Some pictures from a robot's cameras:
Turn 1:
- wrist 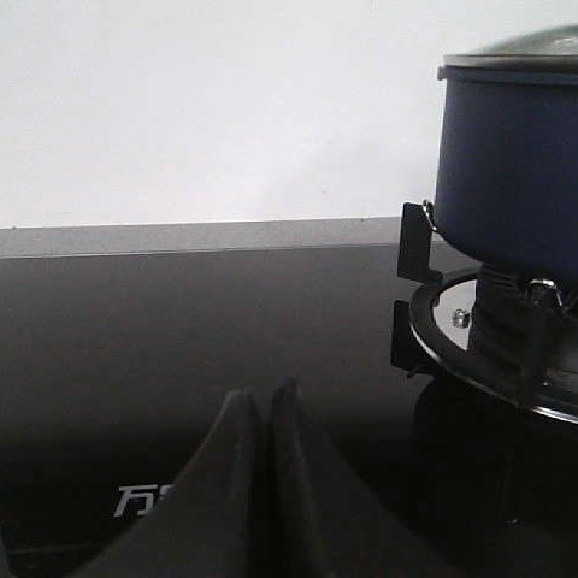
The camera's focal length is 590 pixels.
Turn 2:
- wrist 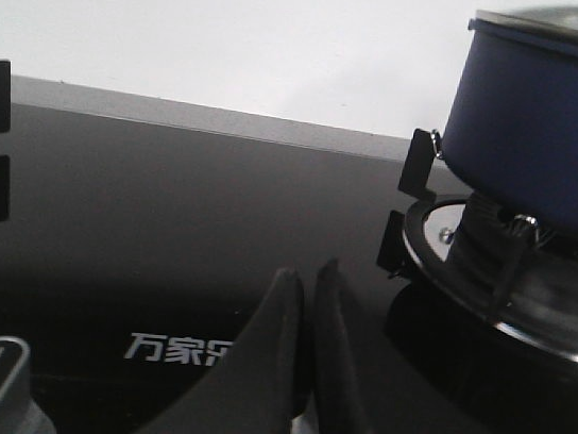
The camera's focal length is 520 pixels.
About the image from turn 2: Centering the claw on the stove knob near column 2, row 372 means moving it 0.081 meters to the left and 0.030 meters down.
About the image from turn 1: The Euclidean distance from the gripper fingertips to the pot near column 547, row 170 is 0.178 meters.
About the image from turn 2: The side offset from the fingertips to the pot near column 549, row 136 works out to 0.113 meters to the right.
